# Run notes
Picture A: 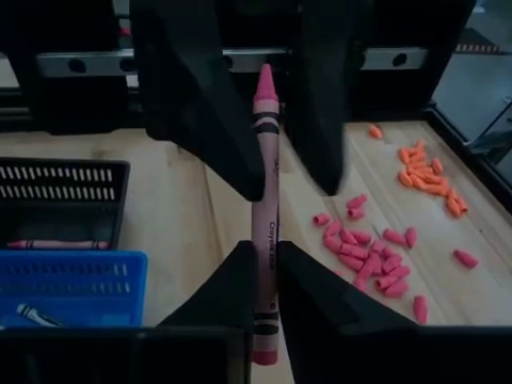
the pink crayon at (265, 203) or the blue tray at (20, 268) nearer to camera the pink crayon
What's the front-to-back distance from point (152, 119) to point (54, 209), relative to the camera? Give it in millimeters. 210 millimeters
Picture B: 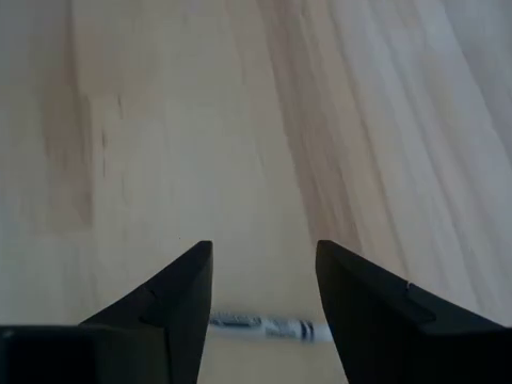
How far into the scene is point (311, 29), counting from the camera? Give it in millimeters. 229 millimeters
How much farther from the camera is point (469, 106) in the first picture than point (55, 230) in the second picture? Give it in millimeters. 2283 millimeters
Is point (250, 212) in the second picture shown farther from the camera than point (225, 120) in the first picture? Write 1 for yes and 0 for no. 1
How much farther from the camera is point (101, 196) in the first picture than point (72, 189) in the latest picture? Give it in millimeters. 193 millimeters
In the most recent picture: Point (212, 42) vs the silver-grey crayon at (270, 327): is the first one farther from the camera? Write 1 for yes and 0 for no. 1
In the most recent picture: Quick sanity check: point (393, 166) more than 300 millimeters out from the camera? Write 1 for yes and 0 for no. 0
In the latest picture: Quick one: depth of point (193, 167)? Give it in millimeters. 185 millimeters
